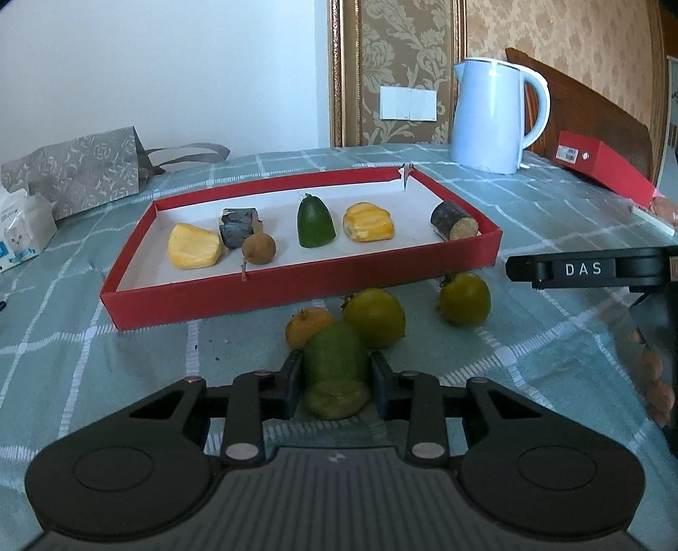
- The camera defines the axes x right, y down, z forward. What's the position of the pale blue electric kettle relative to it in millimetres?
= (293, -274, 518)
